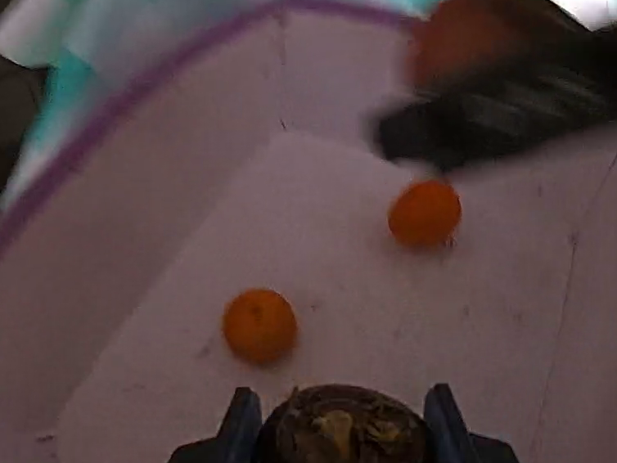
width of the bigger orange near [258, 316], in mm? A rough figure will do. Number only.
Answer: 37
